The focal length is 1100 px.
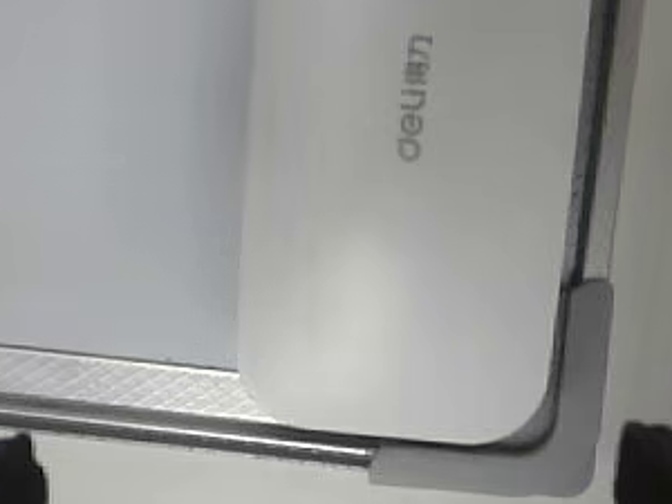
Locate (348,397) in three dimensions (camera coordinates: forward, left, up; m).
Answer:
(0.216, -0.002, -0.029)

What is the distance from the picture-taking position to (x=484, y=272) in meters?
0.21

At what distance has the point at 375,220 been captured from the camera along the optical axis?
212 millimetres

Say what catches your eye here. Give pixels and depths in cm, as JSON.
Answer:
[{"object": "untouched eraser", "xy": [424, 95], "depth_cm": 21.0}]

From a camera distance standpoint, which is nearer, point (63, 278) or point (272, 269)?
point (272, 269)

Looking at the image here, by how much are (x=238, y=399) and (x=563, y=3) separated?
4.26 inches

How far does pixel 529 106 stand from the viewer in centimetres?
20.7

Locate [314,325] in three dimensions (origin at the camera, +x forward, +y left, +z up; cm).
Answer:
(21.4, 0.4, -1.4)

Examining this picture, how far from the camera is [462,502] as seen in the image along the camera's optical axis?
0.817 ft

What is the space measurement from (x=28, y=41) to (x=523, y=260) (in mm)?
118

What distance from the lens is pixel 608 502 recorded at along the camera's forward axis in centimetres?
24.6

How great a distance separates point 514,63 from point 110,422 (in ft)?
0.39

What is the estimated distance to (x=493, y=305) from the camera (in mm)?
210

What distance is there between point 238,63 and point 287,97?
2.9 centimetres

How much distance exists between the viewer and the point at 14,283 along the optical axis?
0.809 ft

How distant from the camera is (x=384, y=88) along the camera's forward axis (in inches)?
8.33

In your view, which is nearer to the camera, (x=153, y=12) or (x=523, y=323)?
(x=523, y=323)
